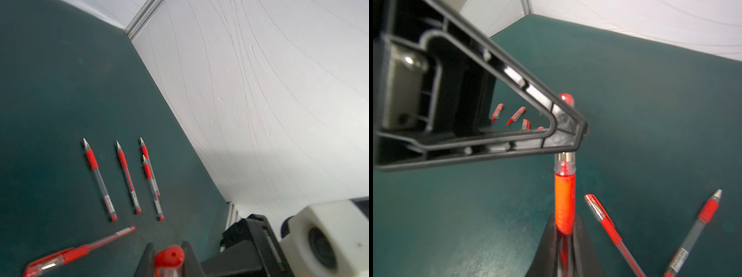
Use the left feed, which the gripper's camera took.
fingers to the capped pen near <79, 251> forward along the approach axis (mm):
82
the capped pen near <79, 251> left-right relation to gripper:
left
